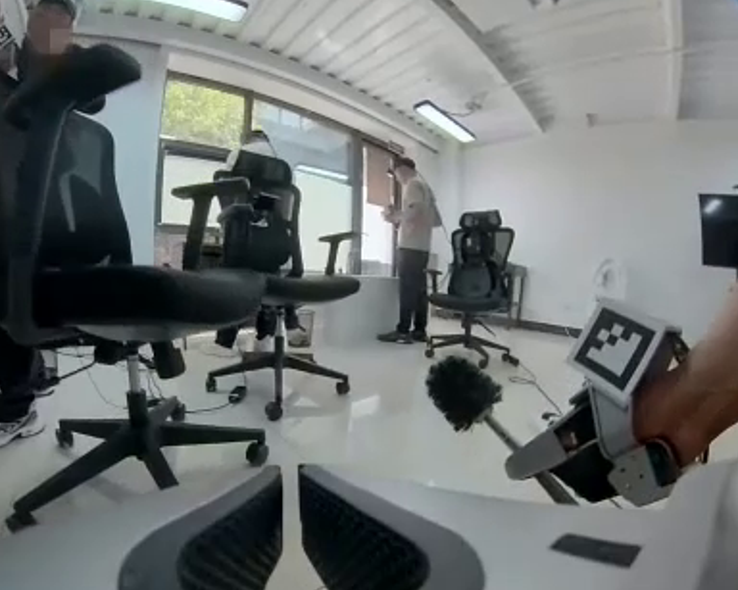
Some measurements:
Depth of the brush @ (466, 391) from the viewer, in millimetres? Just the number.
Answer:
357
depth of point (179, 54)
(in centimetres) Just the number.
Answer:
195.2
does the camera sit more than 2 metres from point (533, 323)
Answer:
Yes.
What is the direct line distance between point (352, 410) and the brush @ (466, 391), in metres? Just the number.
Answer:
0.927
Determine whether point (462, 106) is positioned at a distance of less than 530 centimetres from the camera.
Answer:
Yes.
